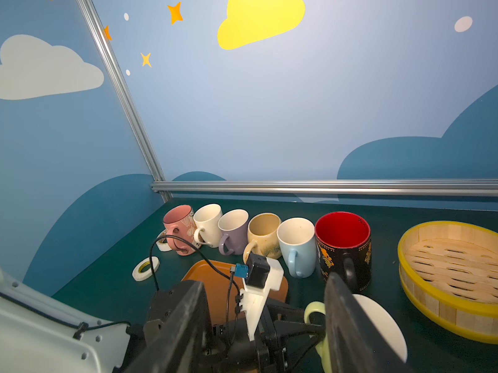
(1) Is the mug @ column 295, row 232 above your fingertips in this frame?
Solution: yes
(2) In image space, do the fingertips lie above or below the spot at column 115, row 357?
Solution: above
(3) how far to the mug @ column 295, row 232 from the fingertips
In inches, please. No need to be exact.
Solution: around 16 inches
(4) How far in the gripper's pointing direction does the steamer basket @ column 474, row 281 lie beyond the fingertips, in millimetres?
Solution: around 162 millimetres
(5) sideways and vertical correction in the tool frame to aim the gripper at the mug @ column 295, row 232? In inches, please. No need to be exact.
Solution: right: 4 inches and down: 10 inches
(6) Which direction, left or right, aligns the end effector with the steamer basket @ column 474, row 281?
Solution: right
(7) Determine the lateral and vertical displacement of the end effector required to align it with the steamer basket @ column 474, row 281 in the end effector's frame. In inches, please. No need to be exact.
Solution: right: 13 inches and down: 8 inches
